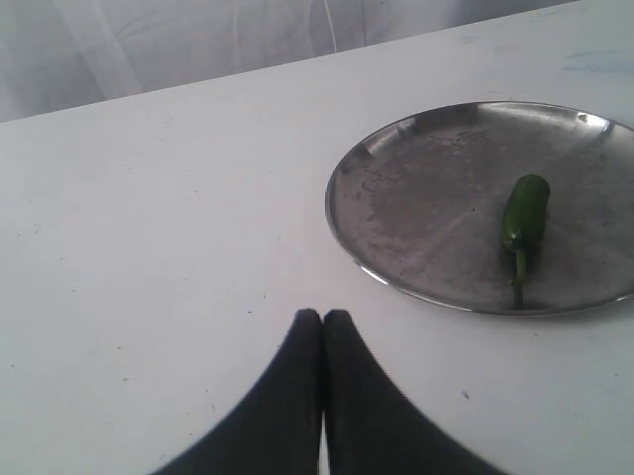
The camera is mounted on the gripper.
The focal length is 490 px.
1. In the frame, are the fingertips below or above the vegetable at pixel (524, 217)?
The fingertips appear below the vegetable at pixel (524, 217) in the frame.
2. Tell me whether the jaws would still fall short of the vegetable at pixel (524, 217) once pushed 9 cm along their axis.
yes
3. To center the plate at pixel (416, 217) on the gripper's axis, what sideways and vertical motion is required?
To center the plate at pixel (416, 217) on the tool axis, the gripper moves 7.5 cm to the right and 6.0 cm down.
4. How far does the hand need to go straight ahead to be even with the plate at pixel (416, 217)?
Close to 24.7 cm.
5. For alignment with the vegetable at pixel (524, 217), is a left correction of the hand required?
no
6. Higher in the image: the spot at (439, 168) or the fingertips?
In the image, the spot at (439, 168) appears higher than the fingertips.
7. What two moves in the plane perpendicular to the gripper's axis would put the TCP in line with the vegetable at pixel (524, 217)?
It's 13.3 cm to the right and 4.0 cm down.
